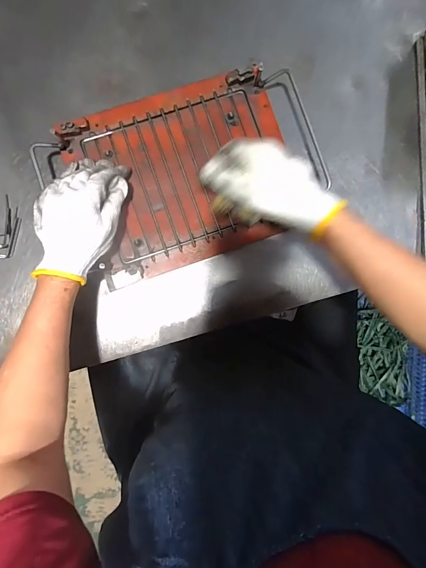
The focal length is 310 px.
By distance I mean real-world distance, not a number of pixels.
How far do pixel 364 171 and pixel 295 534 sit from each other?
1.507ft

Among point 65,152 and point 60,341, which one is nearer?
point 60,341

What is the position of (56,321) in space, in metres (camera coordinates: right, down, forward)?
(-0.167, 0.040, 0.335)

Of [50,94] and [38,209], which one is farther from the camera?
[50,94]

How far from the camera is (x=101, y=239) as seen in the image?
0.372m

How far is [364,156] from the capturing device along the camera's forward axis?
470 millimetres

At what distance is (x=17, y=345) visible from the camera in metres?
0.319

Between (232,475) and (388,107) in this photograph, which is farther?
(388,107)

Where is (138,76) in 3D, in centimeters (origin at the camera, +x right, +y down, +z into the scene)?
(-11.0, -30.8, 46.5)

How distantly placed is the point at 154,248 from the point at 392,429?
33.7 cm

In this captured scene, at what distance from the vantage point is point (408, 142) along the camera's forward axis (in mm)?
474

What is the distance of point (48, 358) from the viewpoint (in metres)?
0.319

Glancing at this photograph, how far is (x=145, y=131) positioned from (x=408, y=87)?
1.319ft

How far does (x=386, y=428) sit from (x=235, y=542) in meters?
0.155

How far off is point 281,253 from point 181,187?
172 millimetres

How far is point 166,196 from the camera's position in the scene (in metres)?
0.441

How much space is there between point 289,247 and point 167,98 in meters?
0.274

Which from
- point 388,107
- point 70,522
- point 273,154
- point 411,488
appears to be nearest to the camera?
point 411,488

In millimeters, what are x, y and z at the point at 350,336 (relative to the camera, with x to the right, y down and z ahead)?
(269, 102, 613)

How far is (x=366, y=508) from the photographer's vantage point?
197mm

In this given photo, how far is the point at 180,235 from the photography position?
43.9 cm

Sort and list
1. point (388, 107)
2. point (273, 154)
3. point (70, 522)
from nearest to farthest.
point (70, 522) < point (273, 154) < point (388, 107)

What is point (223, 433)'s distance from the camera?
0.264 metres
